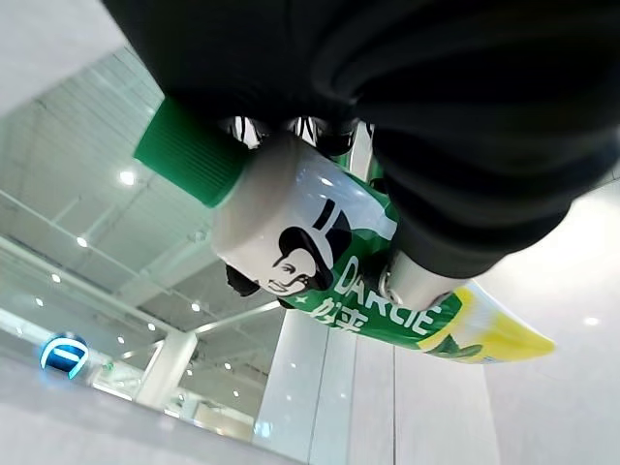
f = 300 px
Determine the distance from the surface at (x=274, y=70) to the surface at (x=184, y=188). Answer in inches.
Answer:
1.9
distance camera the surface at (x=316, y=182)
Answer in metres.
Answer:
0.109
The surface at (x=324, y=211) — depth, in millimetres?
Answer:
114
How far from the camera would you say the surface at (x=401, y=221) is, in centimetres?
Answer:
9.0
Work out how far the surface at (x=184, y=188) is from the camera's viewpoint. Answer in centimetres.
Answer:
9.4
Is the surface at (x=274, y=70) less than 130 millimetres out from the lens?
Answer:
yes
